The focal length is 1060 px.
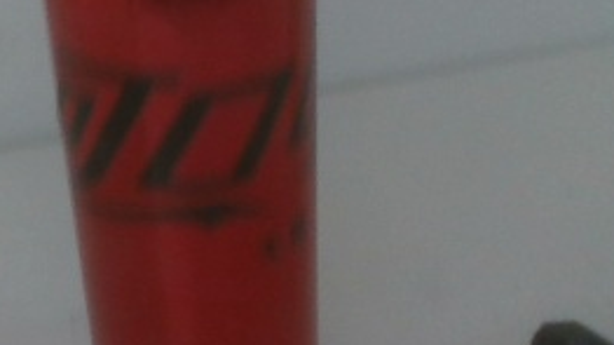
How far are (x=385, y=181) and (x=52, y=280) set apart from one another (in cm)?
12.9

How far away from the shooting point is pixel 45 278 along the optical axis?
0.35m

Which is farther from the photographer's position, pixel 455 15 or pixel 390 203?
pixel 455 15

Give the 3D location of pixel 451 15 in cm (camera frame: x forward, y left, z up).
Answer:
(46.8, -6.1, 6.8)

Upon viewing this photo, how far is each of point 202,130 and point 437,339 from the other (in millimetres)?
143

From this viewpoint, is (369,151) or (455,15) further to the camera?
(455,15)

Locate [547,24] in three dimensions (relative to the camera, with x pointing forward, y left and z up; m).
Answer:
(0.487, -0.105, 0.065)

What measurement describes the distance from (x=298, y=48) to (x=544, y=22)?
0.937ft

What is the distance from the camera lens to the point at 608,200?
39.3 centimetres

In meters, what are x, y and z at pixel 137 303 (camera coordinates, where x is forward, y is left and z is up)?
(0.239, 0.038, -0.030)

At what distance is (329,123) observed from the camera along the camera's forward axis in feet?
1.45

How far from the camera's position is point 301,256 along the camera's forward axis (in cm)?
25.3

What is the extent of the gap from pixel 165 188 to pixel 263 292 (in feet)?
0.13

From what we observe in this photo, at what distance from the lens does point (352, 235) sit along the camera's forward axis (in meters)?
0.37

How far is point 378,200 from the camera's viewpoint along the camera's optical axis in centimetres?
39.1

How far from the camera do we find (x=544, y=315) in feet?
1.11

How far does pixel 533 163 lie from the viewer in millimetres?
415

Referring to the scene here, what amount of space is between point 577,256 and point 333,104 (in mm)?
132

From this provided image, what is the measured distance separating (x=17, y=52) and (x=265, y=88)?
0.22m

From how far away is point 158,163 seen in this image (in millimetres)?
215
